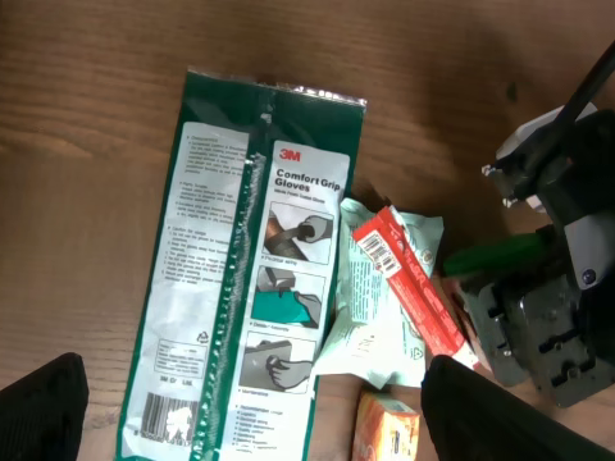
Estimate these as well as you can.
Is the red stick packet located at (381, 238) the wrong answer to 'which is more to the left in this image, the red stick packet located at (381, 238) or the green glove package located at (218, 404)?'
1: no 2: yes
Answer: 2
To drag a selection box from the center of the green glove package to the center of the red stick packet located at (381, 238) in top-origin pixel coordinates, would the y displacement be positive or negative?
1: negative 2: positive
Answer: 1
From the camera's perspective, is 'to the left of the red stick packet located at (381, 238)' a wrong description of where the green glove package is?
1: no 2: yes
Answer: 1
